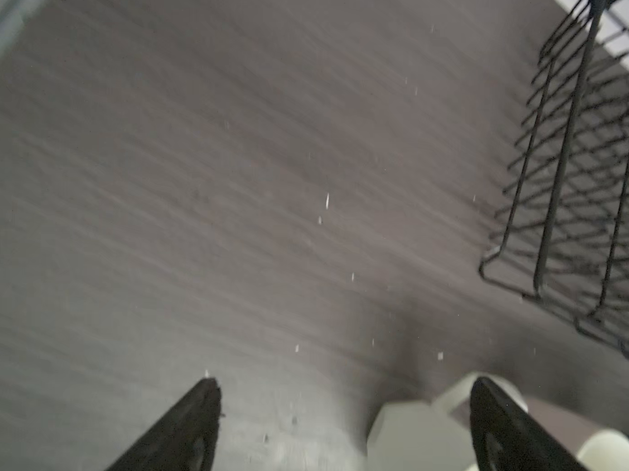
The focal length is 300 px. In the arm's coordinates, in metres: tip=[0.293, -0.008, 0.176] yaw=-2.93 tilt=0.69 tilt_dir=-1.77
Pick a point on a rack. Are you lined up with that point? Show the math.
Rack: pixel (607, 236)
Spot straight below the gripper: (274, 322)
Offset right in the image: about 0.410 m
Offset up in the image: about 0.081 m
Image right, in the arm's axes = (cos(yaw), sin(yaw)) = (cos(-2.93), sin(-2.93)) = (-0.978, -0.210)
Image up, in the arm's axes = (-sin(yaw), cos(yaw)) = (0.210, -0.978)
Move = offset right * image right + offset up * image up = 0.410 * (-0.978, -0.210) + 0.081 * (0.210, -0.978) = (-0.384, -0.165) m
New position = tip + move = (0.293, -0.008) + (-0.384, -0.165) = (-0.091, -0.173) m
Distance to move = sqrt((-0.384)^2 + (-0.165)^2) = 0.418 m
Lined up (within 0.02 m)? 0.418 >= 0.02, so no
